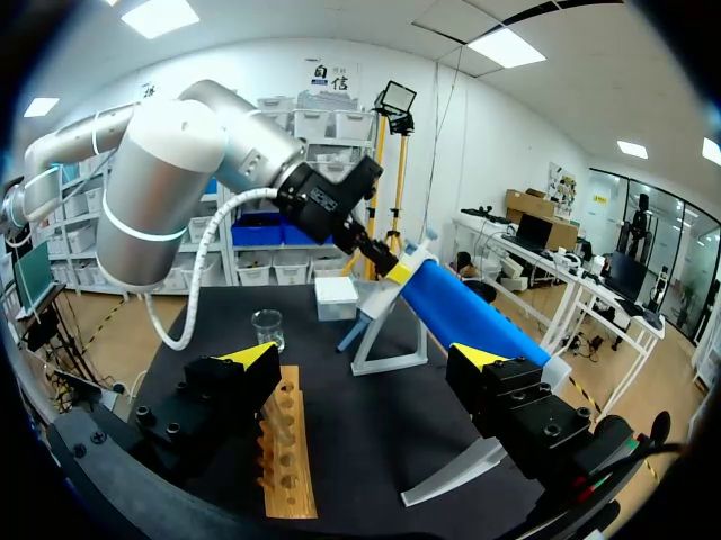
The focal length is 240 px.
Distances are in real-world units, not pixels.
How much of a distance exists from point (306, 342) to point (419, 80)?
2.74 metres

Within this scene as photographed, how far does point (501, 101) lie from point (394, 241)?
254.7 cm

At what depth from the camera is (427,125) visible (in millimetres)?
2223

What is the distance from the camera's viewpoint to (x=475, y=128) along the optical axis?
2362mm

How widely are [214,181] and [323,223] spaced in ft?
5.93

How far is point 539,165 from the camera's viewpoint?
279.9 cm

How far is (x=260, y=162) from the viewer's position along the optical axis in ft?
0.68

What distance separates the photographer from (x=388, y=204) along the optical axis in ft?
7.95

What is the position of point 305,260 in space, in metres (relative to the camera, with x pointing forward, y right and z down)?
(2.153, -0.548, -0.023)

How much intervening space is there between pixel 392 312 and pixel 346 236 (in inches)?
17.63

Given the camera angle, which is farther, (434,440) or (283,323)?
(283,323)

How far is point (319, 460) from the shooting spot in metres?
0.26

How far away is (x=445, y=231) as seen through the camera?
277.4cm

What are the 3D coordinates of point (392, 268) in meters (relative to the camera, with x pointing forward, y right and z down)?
(0.284, 0.033, 0.006)

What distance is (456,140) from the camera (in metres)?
2.37

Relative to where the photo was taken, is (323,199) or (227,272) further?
(227,272)

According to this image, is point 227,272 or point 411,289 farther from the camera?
point 227,272
